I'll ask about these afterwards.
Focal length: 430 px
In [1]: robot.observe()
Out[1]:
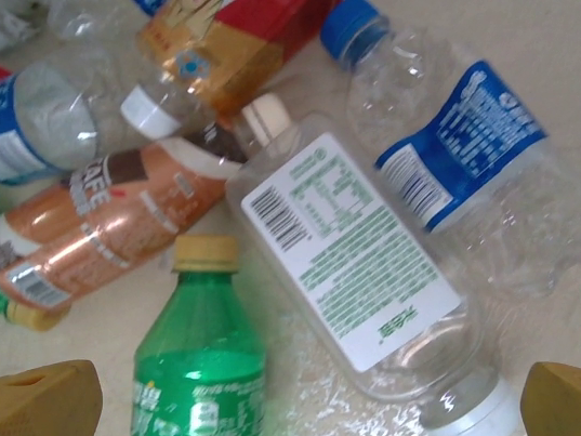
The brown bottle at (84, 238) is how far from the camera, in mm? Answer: 203 millimeters
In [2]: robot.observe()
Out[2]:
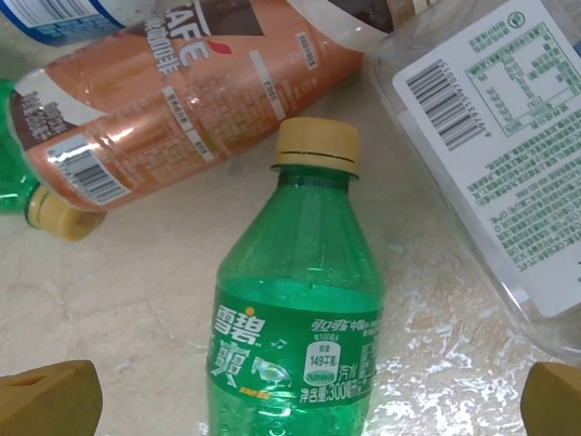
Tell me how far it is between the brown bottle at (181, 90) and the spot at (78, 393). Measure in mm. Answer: 96 millimeters
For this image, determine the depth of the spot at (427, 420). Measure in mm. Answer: 176 millimeters
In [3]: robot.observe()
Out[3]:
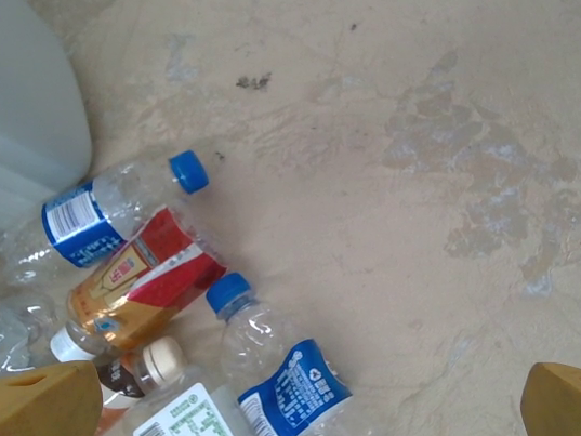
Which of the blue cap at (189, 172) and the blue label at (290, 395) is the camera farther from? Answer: the blue cap
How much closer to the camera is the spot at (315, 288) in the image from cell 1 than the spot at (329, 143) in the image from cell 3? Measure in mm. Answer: 160 millimeters
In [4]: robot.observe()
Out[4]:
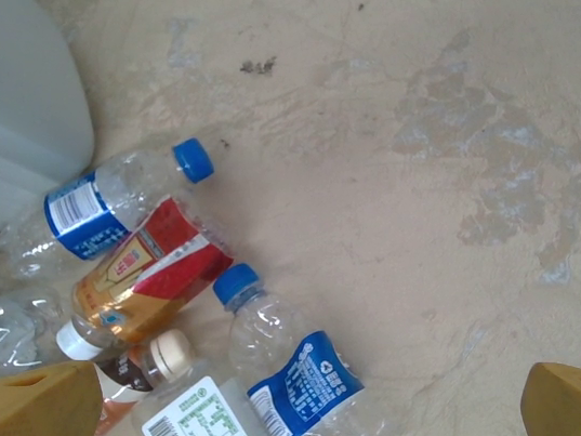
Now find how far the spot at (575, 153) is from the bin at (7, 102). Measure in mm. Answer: 373 millimeters
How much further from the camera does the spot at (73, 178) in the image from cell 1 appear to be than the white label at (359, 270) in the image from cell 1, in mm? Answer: 32 millimeters
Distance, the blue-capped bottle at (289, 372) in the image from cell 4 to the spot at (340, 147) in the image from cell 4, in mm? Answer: 169 millimeters
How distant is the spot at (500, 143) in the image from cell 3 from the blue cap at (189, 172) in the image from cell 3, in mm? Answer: 233 millimeters
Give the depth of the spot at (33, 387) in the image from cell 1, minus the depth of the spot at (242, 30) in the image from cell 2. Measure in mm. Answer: -65 millimeters
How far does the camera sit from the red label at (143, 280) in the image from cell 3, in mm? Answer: 273 millimeters
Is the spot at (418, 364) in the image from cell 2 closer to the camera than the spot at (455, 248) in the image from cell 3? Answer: yes
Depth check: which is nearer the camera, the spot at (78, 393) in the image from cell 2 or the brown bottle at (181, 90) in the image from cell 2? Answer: the spot at (78, 393) in the image from cell 2
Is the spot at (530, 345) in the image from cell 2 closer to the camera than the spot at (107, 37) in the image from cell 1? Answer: yes
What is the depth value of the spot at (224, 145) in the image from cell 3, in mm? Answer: 362 millimeters
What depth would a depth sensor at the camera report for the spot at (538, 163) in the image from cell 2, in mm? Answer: 131 millimeters
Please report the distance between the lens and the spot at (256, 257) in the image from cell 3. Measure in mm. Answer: 325 millimeters
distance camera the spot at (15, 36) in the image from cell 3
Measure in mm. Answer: 317 millimeters
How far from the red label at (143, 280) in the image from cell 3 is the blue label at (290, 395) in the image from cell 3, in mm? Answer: 116 millimeters
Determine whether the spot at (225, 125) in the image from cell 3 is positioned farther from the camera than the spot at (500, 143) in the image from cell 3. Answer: yes
